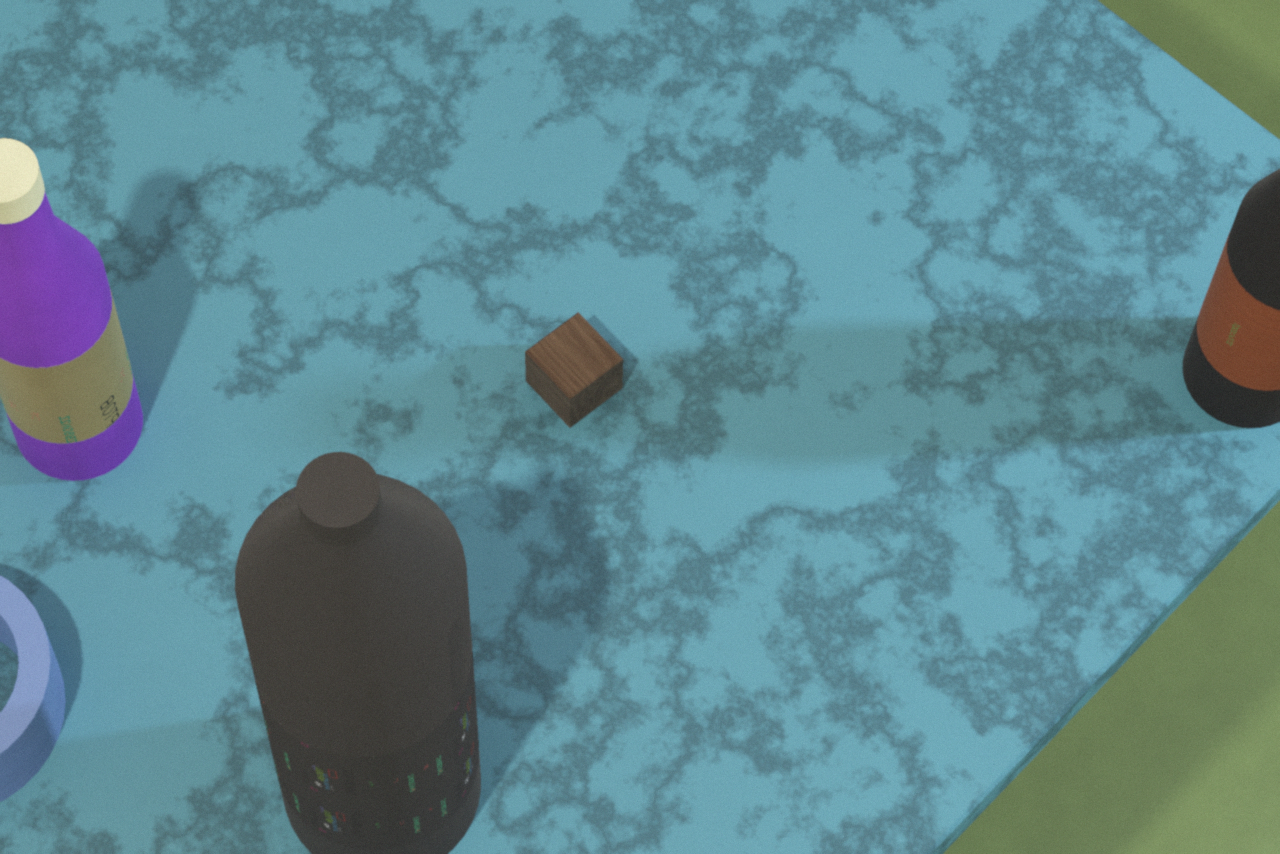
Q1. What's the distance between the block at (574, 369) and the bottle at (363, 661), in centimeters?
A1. approximately 32 cm

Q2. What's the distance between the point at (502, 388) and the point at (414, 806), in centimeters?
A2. approximately 25 cm

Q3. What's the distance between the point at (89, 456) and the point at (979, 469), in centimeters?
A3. approximately 41 cm

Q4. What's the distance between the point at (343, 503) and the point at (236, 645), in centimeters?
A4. approximately 33 cm

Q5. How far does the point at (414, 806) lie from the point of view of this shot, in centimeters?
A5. approximately 134 cm

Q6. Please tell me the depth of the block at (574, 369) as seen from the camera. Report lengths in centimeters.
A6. approximately 149 cm

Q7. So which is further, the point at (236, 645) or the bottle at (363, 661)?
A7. the point at (236, 645)

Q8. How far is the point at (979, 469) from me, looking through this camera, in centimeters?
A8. approximately 151 cm

